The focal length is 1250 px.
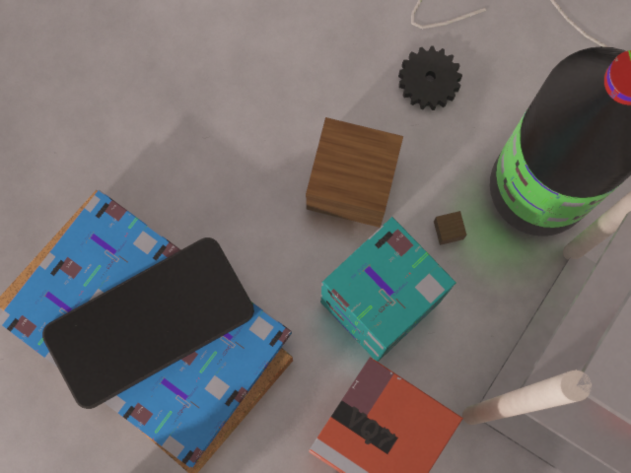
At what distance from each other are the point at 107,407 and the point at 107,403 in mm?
66

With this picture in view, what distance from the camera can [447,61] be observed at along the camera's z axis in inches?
42.11

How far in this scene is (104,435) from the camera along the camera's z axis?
1.025 meters

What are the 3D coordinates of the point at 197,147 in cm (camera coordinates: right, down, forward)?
(-10.1, -7.6, 106.8)

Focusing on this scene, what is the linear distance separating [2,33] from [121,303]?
0.283m

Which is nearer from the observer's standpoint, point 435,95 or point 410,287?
point 410,287

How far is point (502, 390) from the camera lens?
1021 mm

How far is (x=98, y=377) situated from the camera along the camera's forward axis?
0.960 meters

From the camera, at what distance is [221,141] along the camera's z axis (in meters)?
1.069

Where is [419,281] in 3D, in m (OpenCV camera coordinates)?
(0.077, 0.033, 0.923)

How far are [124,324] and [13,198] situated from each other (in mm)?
174

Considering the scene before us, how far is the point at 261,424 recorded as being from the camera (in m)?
1.027

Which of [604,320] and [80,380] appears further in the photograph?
[80,380]

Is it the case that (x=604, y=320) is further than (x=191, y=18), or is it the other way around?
(x=191, y=18)

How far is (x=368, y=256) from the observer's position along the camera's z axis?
0.926 meters

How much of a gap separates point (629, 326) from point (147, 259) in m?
0.458

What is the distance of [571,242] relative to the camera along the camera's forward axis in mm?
1022

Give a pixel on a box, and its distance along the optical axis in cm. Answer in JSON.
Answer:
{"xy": [385, 427], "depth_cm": 80.7}
